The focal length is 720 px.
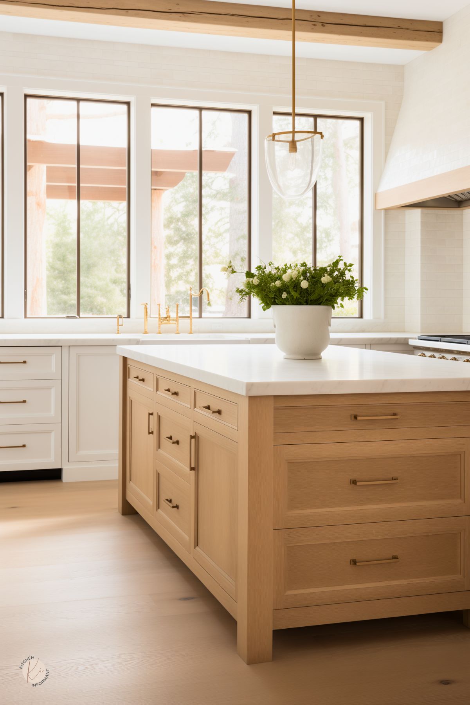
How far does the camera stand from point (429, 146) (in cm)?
538

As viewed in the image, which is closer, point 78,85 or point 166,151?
point 78,85

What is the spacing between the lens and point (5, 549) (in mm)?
3383

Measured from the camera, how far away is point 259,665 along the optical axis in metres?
2.21

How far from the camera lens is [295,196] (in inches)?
123

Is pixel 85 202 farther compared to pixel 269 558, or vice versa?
pixel 85 202

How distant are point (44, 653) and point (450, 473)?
4.72ft

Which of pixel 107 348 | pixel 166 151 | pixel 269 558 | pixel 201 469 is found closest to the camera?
pixel 269 558

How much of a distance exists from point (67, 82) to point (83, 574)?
12.8ft

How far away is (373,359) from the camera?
306cm

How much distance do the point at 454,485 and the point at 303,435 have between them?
22.6 inches

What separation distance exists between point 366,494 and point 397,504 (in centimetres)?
12

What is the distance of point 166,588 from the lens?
2.87m

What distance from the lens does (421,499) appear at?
237 centimetres

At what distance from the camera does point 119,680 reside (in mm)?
2117

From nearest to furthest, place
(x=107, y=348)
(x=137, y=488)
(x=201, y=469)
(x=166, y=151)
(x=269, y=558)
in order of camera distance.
1. (x=269, y=558)
2. (x=201, y=469)
3. (x=137, y=488)
4. (x=107, y=348)
5. (x=166, y=151)

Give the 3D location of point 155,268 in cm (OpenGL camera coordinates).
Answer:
(-85, 90, -779)

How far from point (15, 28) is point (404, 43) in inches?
114

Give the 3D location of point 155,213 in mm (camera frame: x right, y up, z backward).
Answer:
(-911, 1589, -8227)

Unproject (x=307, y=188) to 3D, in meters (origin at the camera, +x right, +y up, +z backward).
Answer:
(0.31, 0.70, -3.08)

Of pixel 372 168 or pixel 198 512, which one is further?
pixel 372 168

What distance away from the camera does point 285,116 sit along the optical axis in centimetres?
701

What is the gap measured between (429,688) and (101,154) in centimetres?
580
